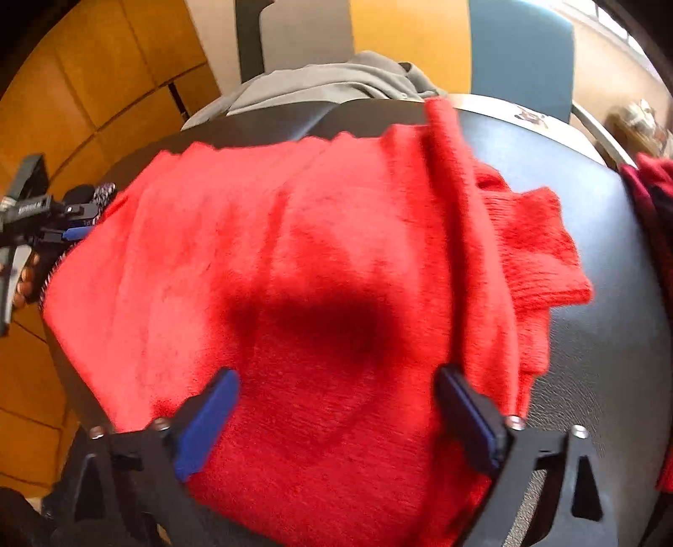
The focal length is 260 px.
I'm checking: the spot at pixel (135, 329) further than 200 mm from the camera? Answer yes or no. No
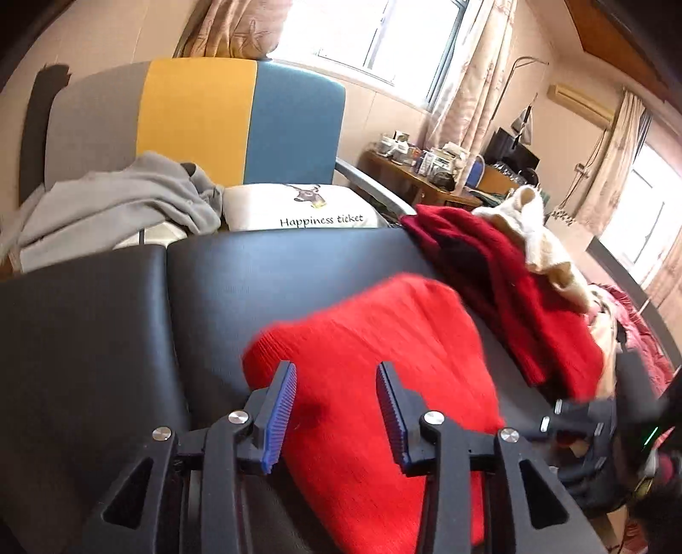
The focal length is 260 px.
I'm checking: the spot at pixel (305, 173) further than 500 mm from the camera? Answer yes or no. Yes
